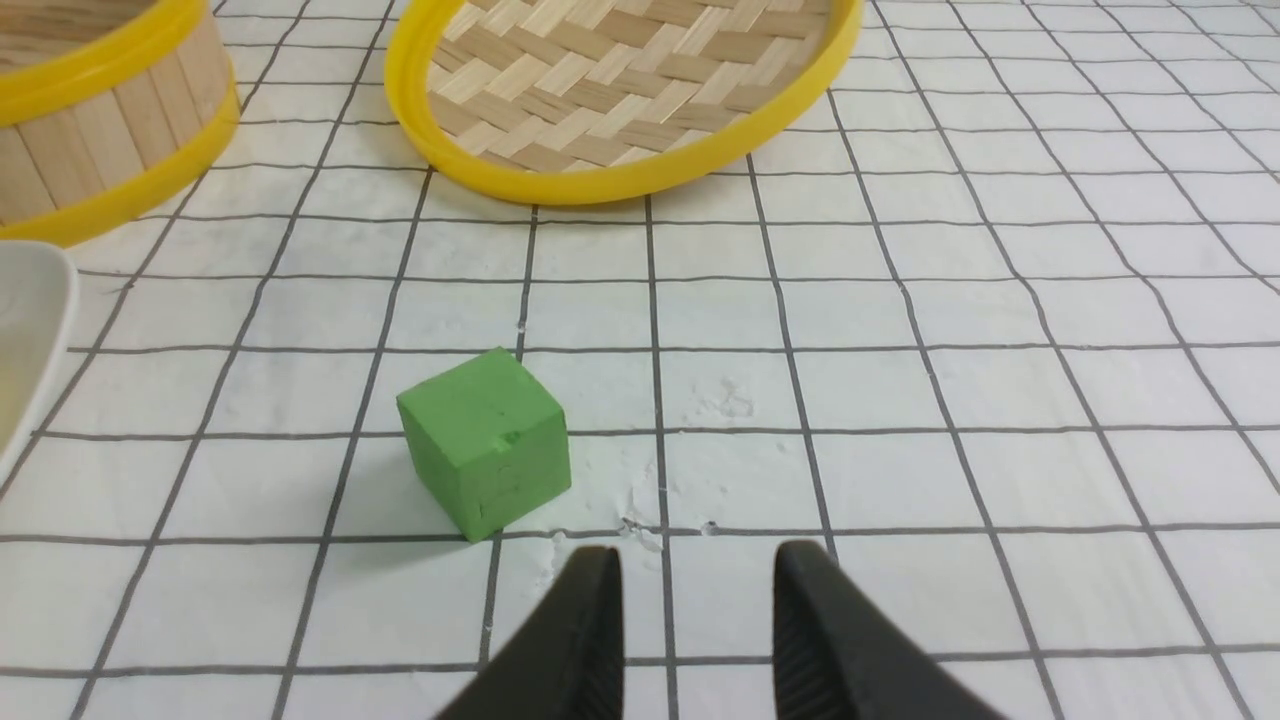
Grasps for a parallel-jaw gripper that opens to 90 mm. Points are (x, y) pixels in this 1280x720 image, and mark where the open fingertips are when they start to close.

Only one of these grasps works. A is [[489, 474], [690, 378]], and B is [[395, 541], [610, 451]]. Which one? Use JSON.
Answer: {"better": "B", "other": "finger_hits_object"}

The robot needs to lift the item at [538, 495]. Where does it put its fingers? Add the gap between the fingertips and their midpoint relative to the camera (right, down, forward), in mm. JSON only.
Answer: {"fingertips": [[398, 519], [573, 425]], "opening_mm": 59, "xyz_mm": [-50, 28, 267]}

